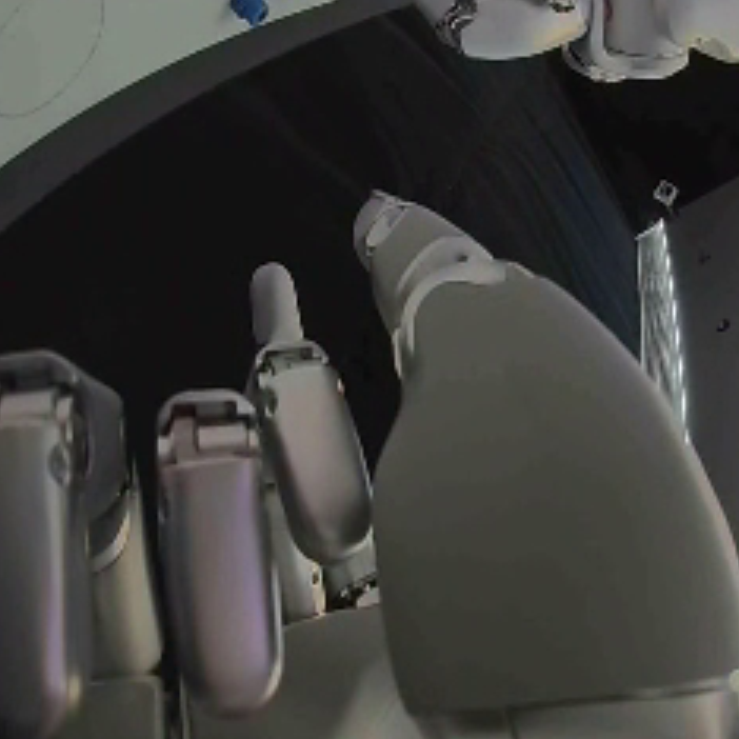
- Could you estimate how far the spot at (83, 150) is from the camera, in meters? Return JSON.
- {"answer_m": 0.223}
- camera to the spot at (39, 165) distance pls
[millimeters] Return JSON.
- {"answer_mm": 193}
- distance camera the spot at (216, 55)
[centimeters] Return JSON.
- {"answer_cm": 28.2}
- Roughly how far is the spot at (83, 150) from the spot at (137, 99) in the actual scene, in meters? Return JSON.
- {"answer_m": 0.044}
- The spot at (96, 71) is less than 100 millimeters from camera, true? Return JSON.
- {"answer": false}
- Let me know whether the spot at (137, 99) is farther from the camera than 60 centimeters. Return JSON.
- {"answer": false}
